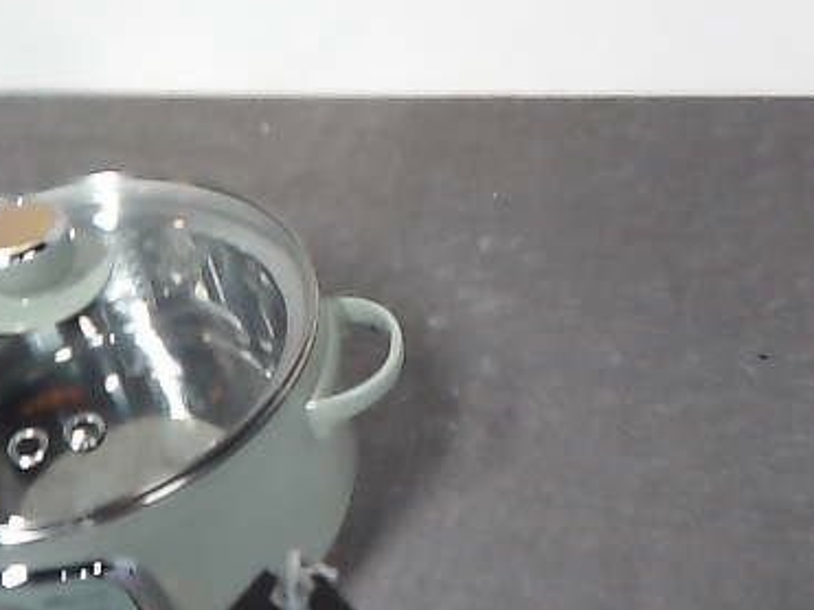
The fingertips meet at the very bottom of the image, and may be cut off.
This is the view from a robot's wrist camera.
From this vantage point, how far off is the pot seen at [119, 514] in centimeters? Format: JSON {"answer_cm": 36.8}
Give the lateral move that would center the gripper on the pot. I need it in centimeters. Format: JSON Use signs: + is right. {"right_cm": -6.7}
